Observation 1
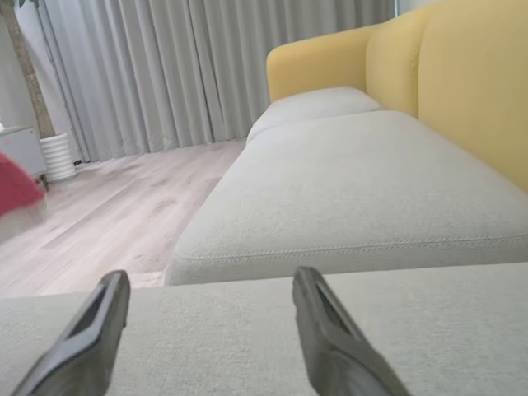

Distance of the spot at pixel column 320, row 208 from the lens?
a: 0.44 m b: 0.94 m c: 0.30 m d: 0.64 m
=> d
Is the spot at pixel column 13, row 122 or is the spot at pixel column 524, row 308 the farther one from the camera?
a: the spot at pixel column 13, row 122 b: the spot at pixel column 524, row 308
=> a
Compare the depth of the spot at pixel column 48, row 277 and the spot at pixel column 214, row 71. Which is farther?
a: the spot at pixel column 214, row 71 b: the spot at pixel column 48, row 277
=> a
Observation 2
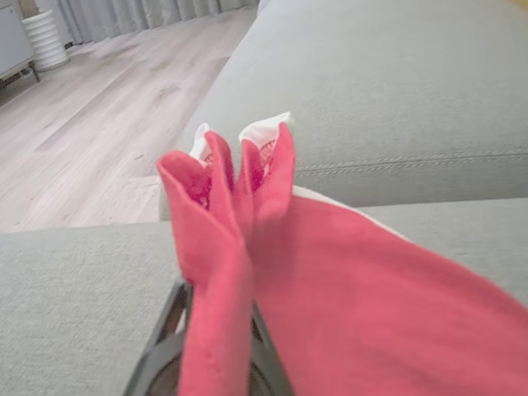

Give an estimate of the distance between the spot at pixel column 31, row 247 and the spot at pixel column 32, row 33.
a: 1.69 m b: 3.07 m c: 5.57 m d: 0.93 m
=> b
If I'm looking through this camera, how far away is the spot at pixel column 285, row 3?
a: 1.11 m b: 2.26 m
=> a
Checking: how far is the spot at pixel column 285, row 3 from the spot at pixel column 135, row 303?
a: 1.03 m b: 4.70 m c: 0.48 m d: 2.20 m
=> a
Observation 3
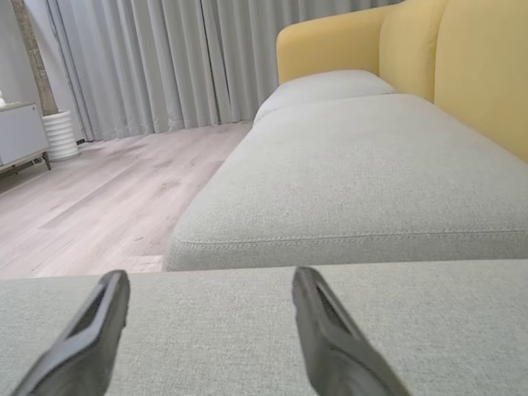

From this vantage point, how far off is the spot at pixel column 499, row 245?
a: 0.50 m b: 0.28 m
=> a
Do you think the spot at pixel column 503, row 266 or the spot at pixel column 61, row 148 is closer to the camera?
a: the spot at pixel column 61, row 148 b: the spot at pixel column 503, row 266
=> b
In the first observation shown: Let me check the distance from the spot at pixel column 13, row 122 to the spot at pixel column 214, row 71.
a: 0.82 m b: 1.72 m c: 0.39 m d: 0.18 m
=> b
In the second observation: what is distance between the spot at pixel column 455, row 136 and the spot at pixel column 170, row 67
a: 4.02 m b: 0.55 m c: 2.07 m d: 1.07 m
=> c
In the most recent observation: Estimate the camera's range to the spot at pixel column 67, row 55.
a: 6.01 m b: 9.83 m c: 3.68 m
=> c
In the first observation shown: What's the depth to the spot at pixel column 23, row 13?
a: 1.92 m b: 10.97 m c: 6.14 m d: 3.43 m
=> d
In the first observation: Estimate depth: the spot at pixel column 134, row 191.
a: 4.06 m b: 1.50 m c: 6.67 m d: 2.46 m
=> d
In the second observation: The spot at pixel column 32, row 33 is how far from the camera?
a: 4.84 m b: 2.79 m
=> b
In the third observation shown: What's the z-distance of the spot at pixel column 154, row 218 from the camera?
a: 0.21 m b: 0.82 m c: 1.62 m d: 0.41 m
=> c
